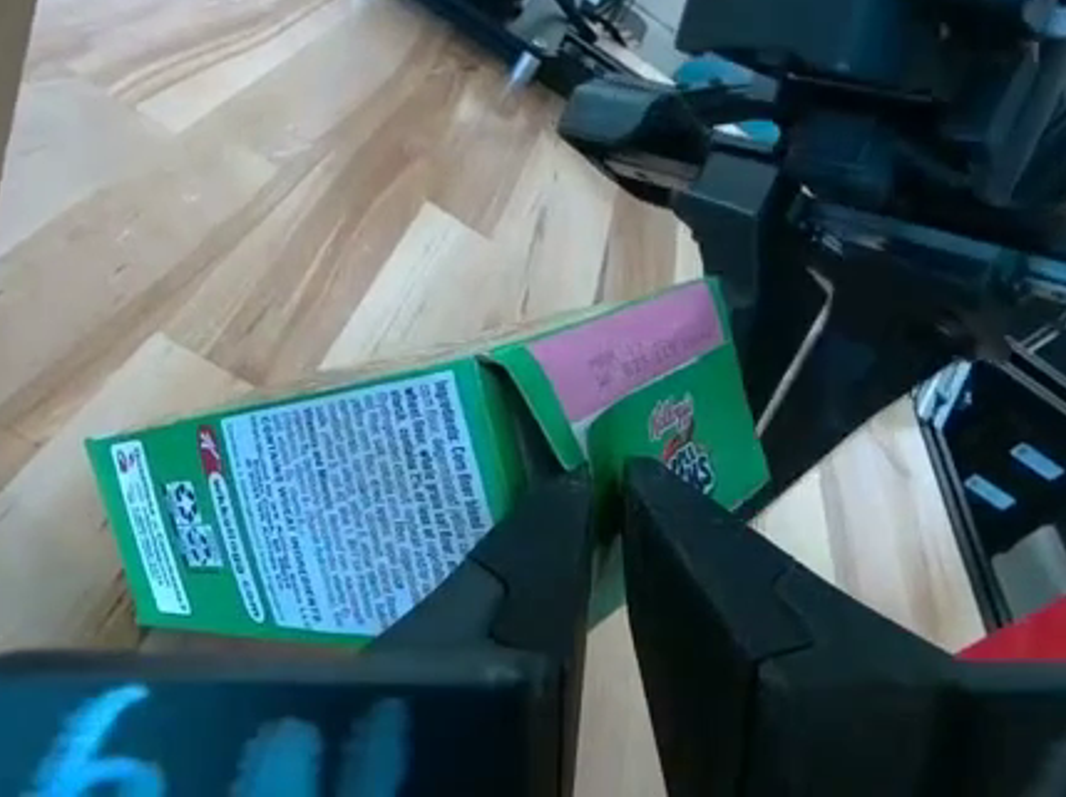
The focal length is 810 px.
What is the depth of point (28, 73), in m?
0.271
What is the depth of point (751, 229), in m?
0.190
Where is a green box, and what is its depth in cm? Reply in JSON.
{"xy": [304, 502], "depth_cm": 12.5}
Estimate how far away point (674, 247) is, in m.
0.461
